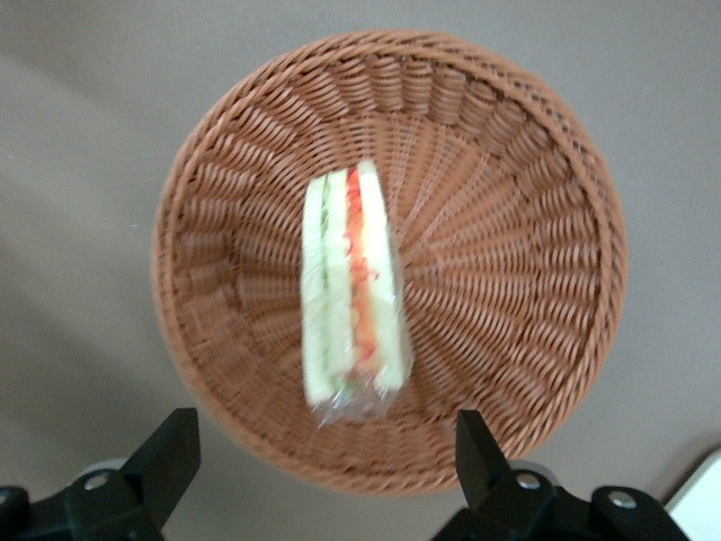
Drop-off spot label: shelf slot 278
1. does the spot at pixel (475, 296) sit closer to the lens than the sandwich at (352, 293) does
Nope.
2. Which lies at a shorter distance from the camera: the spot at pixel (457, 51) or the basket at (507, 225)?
spot at pixel (457, 51)
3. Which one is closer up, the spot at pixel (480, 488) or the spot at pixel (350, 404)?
spot at pixel (480, 488)
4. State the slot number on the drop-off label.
Slot 278
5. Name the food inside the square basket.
The basket is round, not square; it holds a sandwich.
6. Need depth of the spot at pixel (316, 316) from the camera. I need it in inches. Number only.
8.9
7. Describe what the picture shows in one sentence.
A plastic-wrapped sandwich with white bread and red and green fillings sits in a round woven brown basket on a grey surface, with two black gripper fingers at the bottom edge.
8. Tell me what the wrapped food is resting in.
A round woven basket
